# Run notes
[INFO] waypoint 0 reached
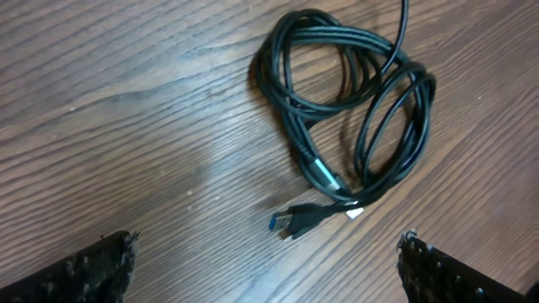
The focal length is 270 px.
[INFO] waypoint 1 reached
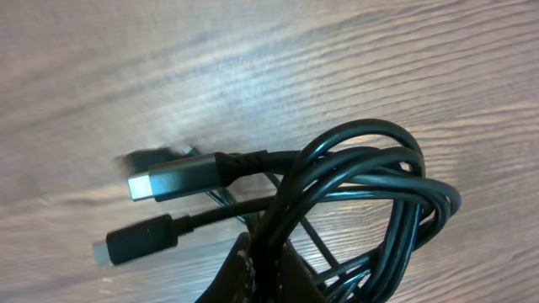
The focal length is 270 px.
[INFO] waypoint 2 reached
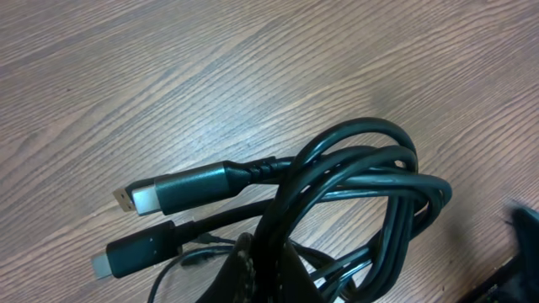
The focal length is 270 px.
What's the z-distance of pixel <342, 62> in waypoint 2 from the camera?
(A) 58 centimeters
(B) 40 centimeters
(B) 40 centimeters

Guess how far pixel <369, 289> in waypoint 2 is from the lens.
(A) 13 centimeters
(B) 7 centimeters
(A) 13 centimeters

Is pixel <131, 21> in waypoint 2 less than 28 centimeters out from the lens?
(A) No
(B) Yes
(A) No

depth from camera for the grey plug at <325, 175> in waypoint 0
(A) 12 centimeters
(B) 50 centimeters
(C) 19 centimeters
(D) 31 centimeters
(C) 19 centimeters

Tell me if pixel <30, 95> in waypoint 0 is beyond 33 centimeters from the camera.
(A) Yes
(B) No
(B) No

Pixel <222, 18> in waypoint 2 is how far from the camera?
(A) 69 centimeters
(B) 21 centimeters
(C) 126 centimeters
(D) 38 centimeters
(D) 38 centimeters

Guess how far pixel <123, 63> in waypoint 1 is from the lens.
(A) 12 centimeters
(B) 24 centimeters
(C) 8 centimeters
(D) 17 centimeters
(B) 24 centimeters

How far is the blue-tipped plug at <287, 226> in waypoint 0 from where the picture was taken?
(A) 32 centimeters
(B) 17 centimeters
(B) 17 centimeters

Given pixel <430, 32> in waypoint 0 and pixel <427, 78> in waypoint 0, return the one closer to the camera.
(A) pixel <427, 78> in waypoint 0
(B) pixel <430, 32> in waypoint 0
(A) pixel <427, 78> in waypoint 0

